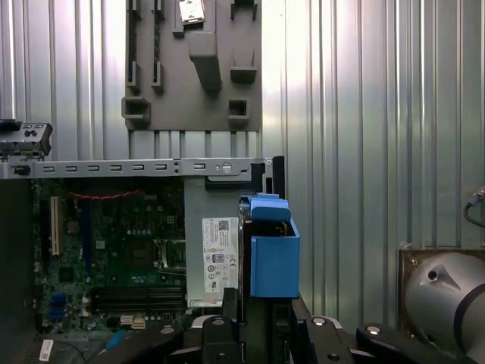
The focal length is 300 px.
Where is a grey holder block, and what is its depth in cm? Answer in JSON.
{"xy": [202, 42], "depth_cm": 31.8}
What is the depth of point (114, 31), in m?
0.455
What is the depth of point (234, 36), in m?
0.455
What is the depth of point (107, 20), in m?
0.455
